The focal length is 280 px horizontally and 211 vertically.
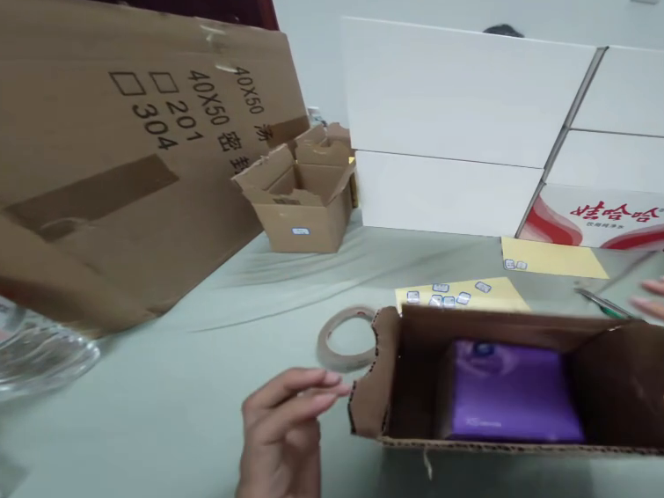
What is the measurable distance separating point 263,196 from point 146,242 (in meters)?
0.148

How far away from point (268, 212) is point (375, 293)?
24.4cm

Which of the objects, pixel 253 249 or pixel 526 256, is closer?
pixel 526 256

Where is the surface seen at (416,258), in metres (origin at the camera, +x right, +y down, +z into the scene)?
(0.153, 0.028, 0.519)

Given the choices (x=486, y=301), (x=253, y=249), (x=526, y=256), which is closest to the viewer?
(x=486, y=301)

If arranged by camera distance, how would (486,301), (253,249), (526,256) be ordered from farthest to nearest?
(253,249), (526,256), (486,301)

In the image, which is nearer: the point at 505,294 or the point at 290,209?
the point at 505,294

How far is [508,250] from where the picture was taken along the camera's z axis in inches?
19.59

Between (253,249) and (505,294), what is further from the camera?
(253,249)

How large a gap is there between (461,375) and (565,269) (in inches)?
14.90

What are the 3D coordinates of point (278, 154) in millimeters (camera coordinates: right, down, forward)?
(-91, -230, 571)

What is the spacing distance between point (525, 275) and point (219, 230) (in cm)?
54.6

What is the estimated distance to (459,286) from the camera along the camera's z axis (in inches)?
17.56

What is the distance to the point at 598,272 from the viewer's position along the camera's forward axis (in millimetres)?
404

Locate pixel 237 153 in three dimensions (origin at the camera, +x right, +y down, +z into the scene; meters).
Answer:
(-0.150, -0.219, 0.563)

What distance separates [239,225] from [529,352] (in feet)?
1.804

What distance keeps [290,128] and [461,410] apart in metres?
0.715

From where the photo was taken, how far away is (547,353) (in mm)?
249

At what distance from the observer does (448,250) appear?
0.525m

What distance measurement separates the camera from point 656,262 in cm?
39.1

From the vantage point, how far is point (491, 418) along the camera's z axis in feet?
0.742

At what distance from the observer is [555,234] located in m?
0.473

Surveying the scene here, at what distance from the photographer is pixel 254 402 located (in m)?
0.207
